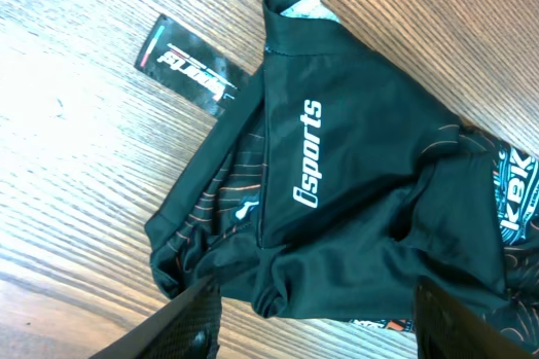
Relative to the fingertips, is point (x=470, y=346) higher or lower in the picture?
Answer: Lower.
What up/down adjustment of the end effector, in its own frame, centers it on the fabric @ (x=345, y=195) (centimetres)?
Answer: Down: 2.6 centimetres.
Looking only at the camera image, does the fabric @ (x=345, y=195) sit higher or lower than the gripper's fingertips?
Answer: Higher.
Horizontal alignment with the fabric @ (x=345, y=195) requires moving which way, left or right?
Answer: Right.
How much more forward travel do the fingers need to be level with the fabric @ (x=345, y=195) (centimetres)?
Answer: 10.1 centimetres.
